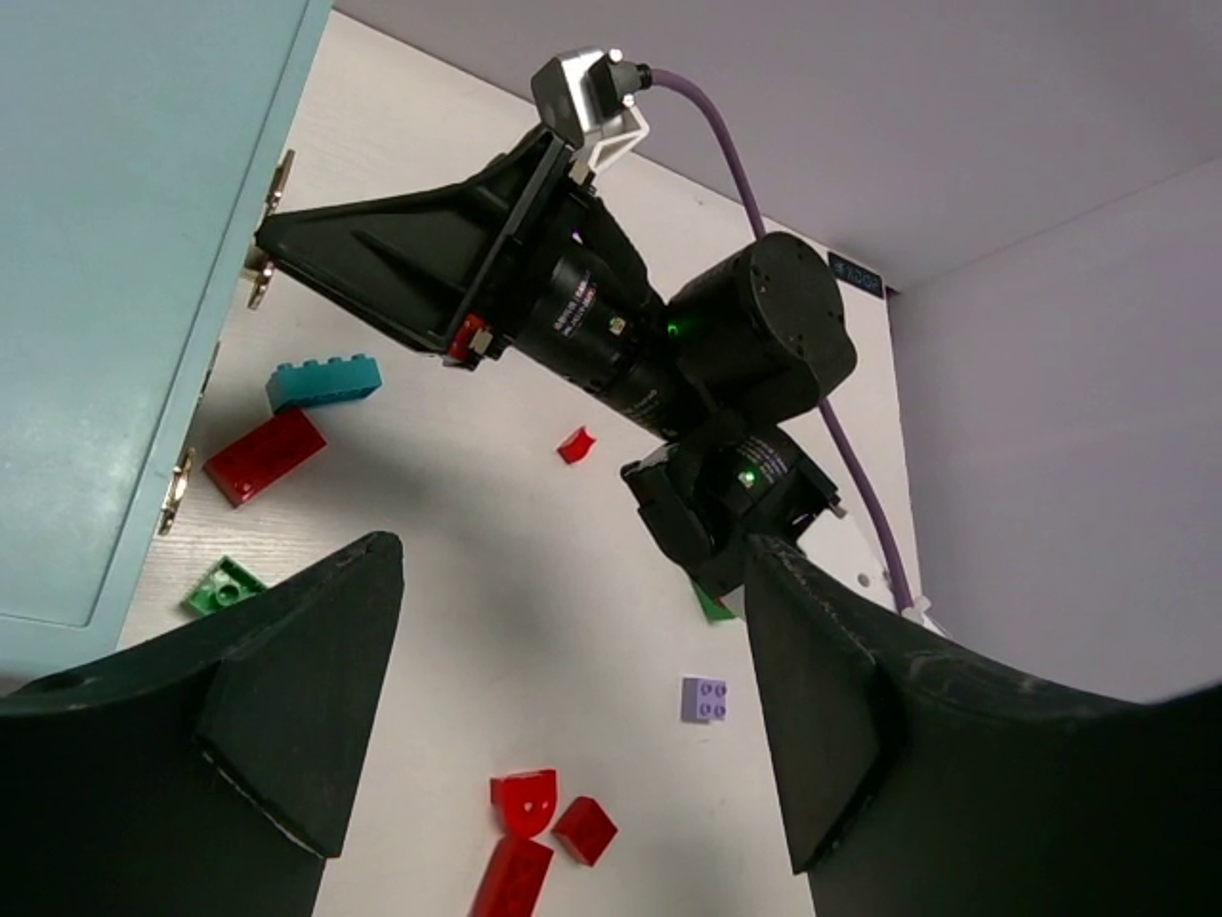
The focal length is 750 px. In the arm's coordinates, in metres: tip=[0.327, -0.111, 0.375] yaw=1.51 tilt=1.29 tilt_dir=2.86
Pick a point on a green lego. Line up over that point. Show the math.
Green lego: pixel (226, 583)
Spot straight below the gripper: (200, 656)
Gap right in the picture ~ 0.004 m
Gap up in the picture ~ 0.039 m
Picture right, in the arm's axes = (cos(yaw), sin(yaw)) = (cos(1.51), sin(1.51)) = (0.061, 0.998)
Picture up, in the arm's axes = (-sin(yaw), cos(yaw)) = (-0.998, 0.061)
Move = gap right * picture right + gap up * picture up = 0.004 * (0.061, 0.998) + 0.039 * (-0.998, 0.061) = (-0.039, 0.006) m
New position = tip + move = (0.327, -0.111) + (-0.039, 0.006) = (0.288, -0.105) m
Distance to move = sqrt((-0.039)**2 + 0.006**2) = 0.039 m
Lined up to begin with (within 0.02 m)? 0.039 >= 0.02, so no
